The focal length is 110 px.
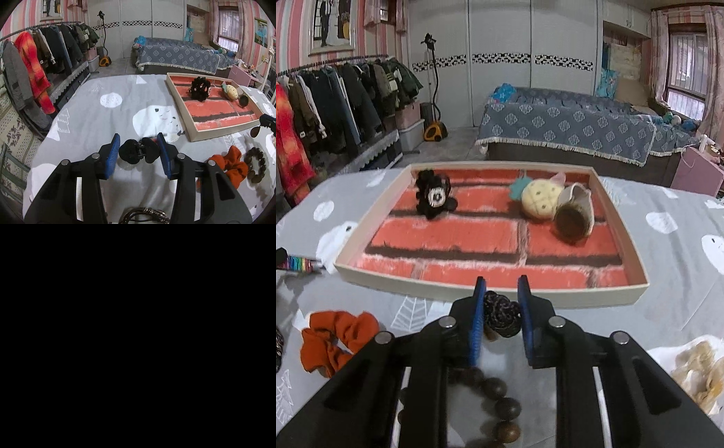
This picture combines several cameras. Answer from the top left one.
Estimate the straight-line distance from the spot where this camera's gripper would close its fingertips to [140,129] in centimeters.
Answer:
7.3

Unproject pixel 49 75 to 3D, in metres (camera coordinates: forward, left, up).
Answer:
(1.229, 1.460, 0.564)

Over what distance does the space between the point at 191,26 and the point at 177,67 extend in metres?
2.63

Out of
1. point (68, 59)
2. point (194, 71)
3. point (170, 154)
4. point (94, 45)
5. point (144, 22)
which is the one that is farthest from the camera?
point (144, 22)

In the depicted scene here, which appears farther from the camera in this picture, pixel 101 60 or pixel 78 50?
pixel 101 60

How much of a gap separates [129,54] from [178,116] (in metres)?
3.39

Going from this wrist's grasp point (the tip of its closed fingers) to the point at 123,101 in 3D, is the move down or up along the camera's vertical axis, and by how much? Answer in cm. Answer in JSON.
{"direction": "up", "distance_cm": 5.7}

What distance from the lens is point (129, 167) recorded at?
5.87 inches

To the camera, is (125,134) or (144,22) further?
(144,22)

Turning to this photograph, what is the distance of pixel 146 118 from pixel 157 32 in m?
3.40

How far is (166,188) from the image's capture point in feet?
0.40

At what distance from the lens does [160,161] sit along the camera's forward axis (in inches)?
6.12

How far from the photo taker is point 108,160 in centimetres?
7.1

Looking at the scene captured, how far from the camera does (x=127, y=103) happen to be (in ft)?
0.86

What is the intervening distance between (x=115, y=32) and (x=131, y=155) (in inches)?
137.66

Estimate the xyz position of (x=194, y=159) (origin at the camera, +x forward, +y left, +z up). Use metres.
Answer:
(0.152, -0.099, -0.086)

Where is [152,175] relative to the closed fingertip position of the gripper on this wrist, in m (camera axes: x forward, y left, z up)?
(0.008, -0.023, -0.065)

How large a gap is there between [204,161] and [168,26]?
3579 mm

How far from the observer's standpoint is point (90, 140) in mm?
183

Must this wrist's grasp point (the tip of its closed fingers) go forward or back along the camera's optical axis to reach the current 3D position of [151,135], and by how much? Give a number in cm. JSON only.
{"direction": "forward", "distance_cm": 6.4}

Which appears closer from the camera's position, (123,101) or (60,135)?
(60,135)

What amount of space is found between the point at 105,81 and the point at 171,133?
0.28 m

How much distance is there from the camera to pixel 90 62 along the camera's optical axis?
7.359 feet

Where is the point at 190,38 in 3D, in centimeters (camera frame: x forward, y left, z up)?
(259.0, -172.6, 230.8)

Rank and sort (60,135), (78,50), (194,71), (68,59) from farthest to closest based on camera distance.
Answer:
(194,71) → (78,50) → (68,59) → (60,135)

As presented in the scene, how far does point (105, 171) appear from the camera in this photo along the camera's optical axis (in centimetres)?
6.1

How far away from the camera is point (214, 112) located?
23.1cm
